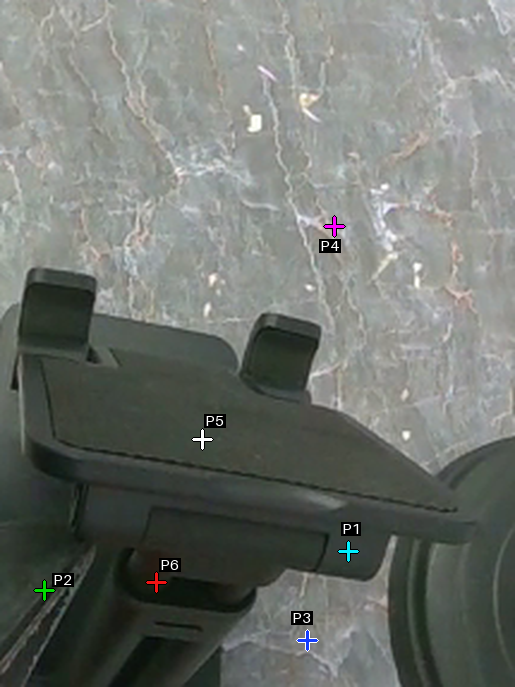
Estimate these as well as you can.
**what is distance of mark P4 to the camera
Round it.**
Relative to the camera, mark P4 sits at a depth of 32 centimeters.

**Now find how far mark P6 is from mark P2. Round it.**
The distance from mark P2 to mark P6 is 4 centimeters.

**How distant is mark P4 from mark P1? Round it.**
Mark P1 and mark P4 sit about 19 centimeters from each other.

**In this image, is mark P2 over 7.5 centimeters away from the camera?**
yep

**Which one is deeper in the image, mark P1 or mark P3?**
Of mark P3 and mark P1, the one with the larger depth is mark P3.

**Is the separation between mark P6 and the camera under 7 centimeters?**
nope

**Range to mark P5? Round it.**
The range from the camera to mark P5 is 15 centimeters.

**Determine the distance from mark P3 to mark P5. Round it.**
The distance separating mark P3 and mark P5 is roughly 14 centimeters.

